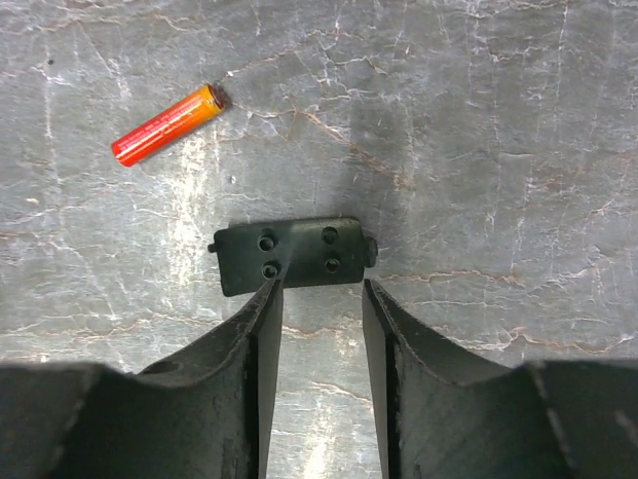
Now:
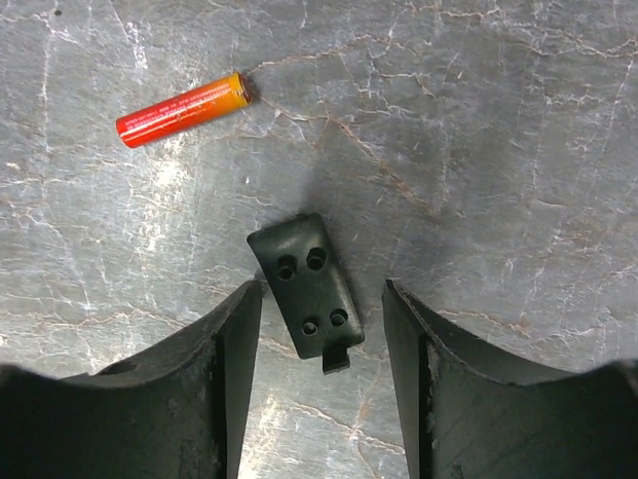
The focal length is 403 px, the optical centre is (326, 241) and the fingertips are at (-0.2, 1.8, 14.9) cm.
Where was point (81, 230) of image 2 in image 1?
[97, 248]
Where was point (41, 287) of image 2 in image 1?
[71, 305]
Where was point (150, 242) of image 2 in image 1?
[158, 249]
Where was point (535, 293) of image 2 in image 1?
[521, 243]
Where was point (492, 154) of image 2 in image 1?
[452, 117]
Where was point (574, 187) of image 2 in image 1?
[537, 135]
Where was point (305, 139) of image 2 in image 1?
[278, 133]
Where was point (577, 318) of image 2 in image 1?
[568, 261]
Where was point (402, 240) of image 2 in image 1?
[383, 211]
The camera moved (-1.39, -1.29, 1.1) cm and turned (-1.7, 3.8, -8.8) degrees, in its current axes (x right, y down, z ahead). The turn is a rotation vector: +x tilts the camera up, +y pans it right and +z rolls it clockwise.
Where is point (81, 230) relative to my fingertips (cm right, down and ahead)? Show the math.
Match in image 1: (97, 248)
Lens distortion: small
Without the rotation = (97, 248) rotated by (1.7, -3.8, 8.8) degrees = (63, 197)
Disparity in y = 197 - 230 = -33 px
Pixels from centre = 197 - 241 = -44 px
Depth = (focal length * move down - pixels from centre * move ahead) / disparity = (403 * (-1.29) - (-44) * 1.1) / (-33) = (-519.87 - (-48.4)) / (-33) = -471.47 / (-33) = 14.3 cm
Right of the camera = (x - centre x) * depth / focal length = (81 - 326) * 14.3 / 403 = -8.7 cm
Down from the camera = (y - centre y) * depth / focal length = (230 - 241) * 14.3 / 403 = -0.4 cm
Offset = (right, down, depth) - fingertips = (-8.7, -0.4, 14.3) - (-0.2, 1.8, 14.9) = (-8.5, -2.2, -0.6) cm
Would the fingertips close on that exact spot? no
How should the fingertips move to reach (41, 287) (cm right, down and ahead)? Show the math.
Match in image 1: (71, 305)
Lens distortion: small
Without the rotation = (71, 305) rotated by (1.7, -3.8, 8.8) degrees = (26, 252)
Disparity in y = 252 - 287 = -35 px
Pixels from centre = 252 - 241 = 11 px
Depth = (focal length * move down - pixels from centre * move ahead) / disparity = (403 * (-1.29) - 11 * 1.1) / (-35) = (-519.87 - 12.1) / (-35) = -531.97 / (-35) = 15.2 cm
Right of the camera ~ -10.9 cm
Down from the camera ~ 1.8 cm
Offset = (right, down, depth) - fingertips = (-10.9, 1.8, 15.2) - (-0.2, 1.8, 14.9) = (-10.7, 0.0, 0.3) cm
Would the fingertips close on that exact spot? no
